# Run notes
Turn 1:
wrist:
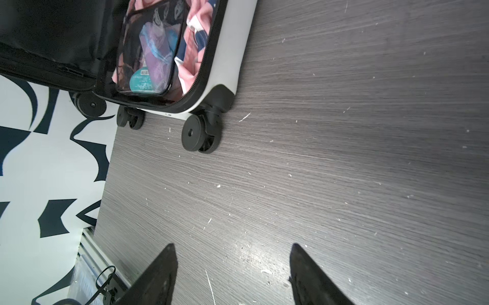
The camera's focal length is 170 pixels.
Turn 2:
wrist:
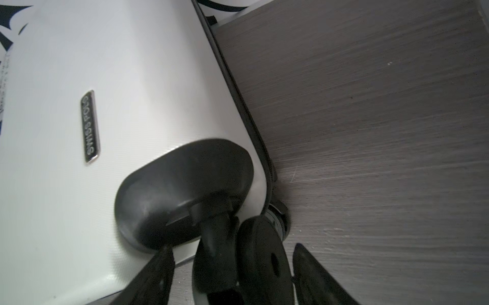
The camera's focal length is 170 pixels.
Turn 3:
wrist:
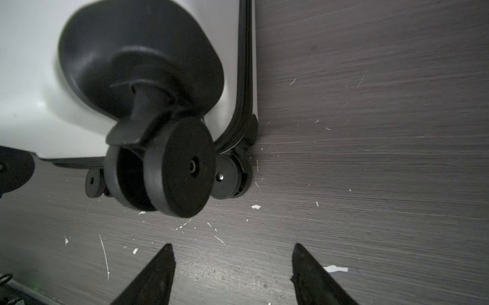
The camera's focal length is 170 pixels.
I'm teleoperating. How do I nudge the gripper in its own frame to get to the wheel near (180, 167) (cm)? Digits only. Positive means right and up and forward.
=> (-2.8, +4.1, +1.7)
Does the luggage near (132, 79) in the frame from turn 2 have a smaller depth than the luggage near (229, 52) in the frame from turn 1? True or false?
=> True.
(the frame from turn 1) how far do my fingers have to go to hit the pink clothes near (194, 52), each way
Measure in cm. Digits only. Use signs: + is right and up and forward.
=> (-4.9, +9.6, +19.0)
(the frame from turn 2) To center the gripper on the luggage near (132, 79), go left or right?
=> left
